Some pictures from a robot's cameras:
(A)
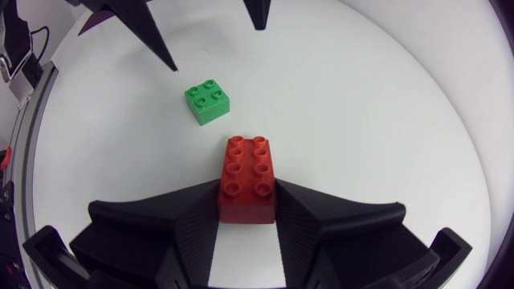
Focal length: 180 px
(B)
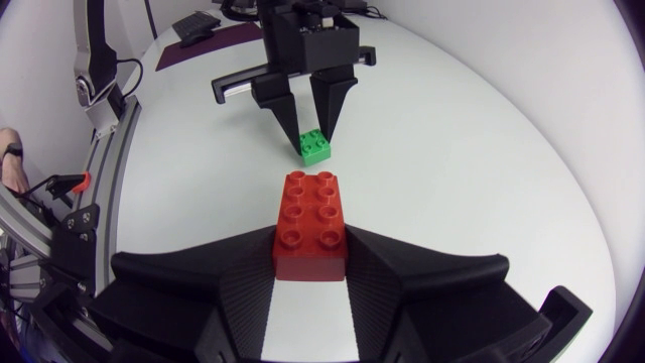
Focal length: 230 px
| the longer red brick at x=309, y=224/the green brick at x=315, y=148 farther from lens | the green brick |
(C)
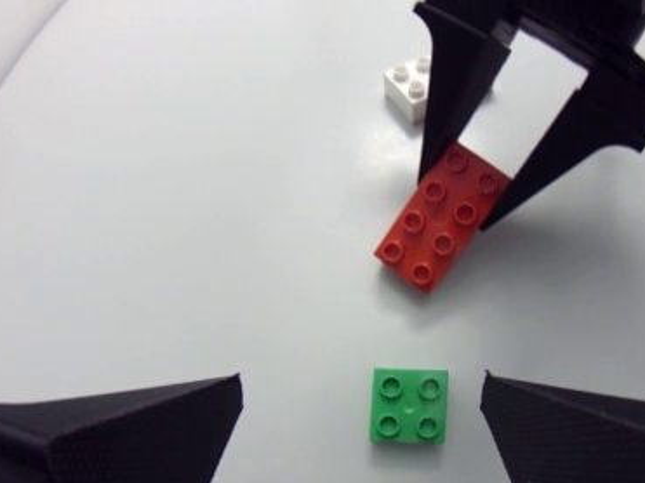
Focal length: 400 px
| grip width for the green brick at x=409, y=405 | 3.1 cm |
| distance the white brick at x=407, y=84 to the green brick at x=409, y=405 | 17.1 cm |
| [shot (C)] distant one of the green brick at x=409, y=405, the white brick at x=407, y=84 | the white brick |
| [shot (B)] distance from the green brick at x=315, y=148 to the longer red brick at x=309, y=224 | 14.3 cm |
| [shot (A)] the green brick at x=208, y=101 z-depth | 15.5 cm |
